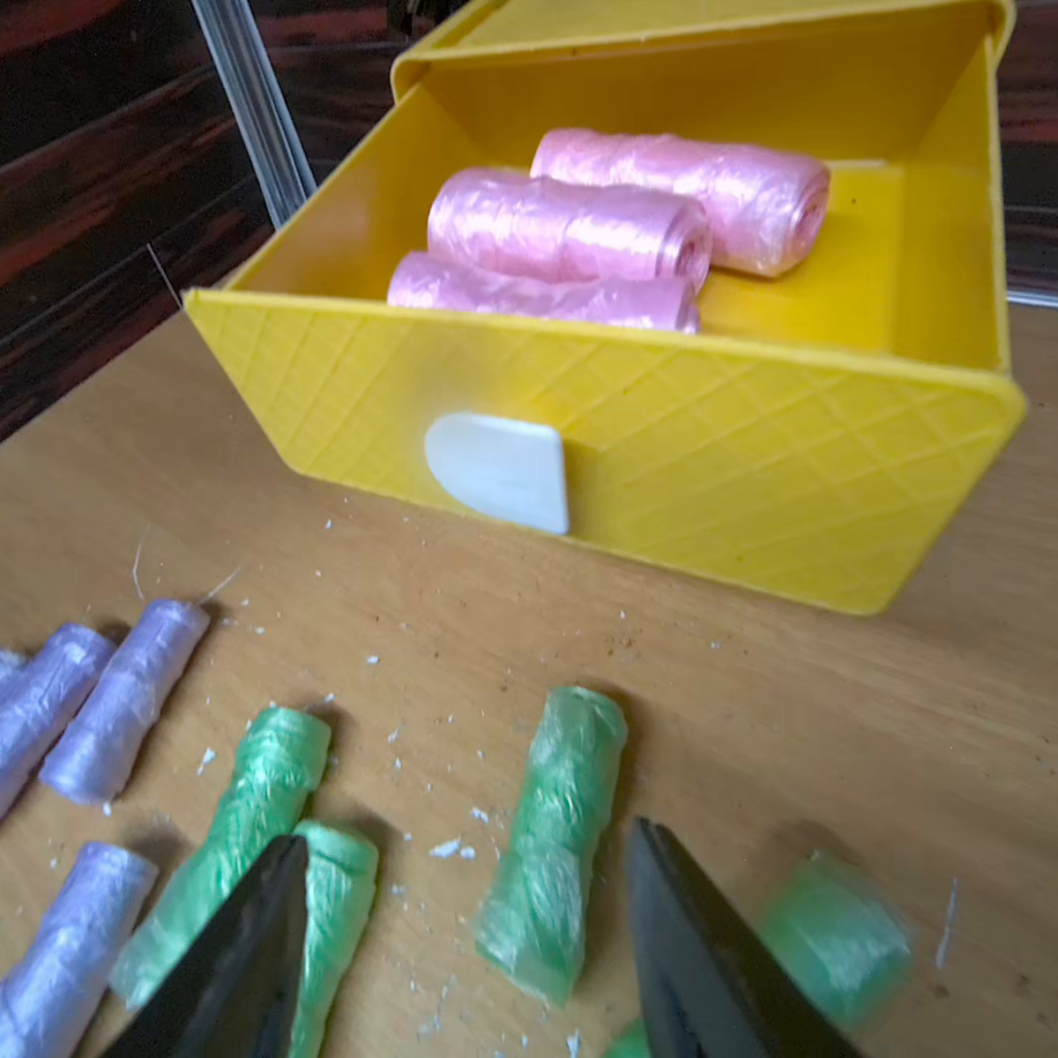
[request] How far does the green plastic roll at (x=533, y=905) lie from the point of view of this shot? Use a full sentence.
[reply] Relative to the camera, the green plastic roll at (x=533, y=905) sits at a depth of 0.212 m.
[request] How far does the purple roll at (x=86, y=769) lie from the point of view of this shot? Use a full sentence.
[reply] Relative to the camera, the purple roll at (x=86, y=769) sits at a depth of 0.289 m.
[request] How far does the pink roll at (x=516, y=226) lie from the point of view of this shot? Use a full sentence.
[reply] Relative to the camera, the pink roll at (x=516, y=226) sits at a depth of 0.205 m.
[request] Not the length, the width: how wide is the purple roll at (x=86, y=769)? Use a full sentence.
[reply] To grasp the purple roll at (x=86, y=769), the gripper must open about 0.035 m.
